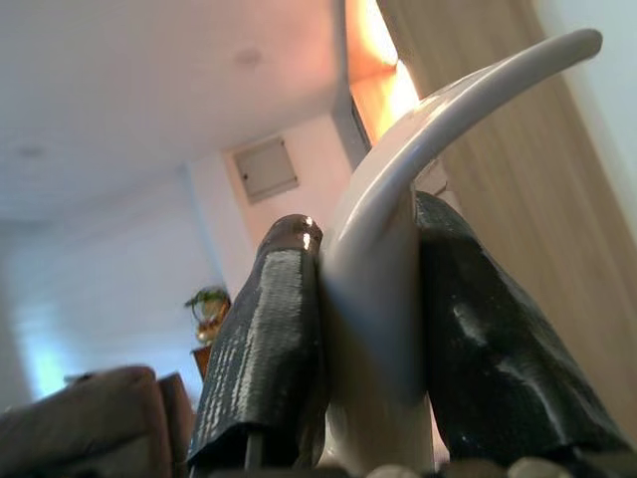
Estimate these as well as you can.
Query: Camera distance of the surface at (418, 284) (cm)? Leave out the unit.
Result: 6.8
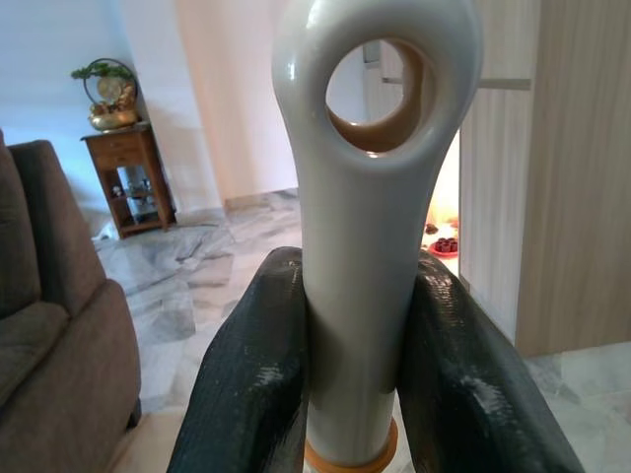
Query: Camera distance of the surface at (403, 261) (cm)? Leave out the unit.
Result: 6.6
